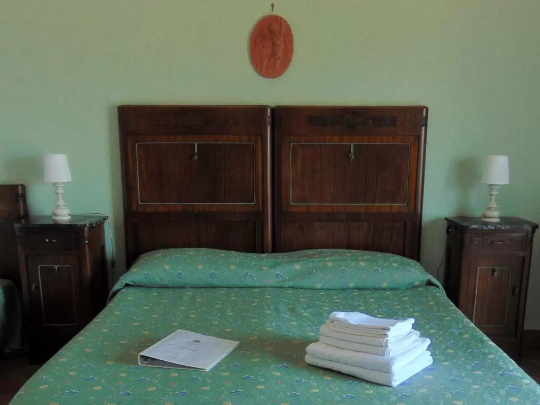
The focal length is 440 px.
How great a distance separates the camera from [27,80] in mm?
2612

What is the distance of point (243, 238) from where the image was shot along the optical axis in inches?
106

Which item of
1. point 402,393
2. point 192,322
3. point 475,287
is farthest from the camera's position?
point 475,287

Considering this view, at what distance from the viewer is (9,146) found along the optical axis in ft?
8.72

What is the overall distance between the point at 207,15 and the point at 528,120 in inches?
79.1

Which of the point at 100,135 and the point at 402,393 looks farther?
the point at 100,135

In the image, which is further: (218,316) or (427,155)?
(427,155)

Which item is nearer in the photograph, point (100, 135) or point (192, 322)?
point (192, 322)

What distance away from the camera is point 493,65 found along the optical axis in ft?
8.48

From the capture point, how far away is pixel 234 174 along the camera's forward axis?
2.62m

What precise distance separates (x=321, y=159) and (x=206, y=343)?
1.36 metres

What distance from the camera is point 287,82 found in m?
2.62

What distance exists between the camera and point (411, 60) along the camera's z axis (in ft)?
8.50

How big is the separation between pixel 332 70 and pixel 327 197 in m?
0.76

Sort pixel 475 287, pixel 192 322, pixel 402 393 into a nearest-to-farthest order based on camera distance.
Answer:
1. pixel 402 393
2. pixel 192 322
3. pixel 475 287

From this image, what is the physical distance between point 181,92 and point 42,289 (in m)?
1.39

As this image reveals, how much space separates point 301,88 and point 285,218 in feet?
2.59

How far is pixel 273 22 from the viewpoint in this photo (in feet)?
8.31

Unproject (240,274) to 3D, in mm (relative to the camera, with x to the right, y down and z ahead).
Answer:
(-156, 378, 2285)

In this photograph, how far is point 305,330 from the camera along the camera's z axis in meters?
1.78

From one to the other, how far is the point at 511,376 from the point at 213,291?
1356 millimetres

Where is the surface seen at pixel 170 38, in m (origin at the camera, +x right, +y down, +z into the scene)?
(-0.59, -0.97, 2.58)

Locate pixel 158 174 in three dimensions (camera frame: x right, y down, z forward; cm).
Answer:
(-67, -17, 263)
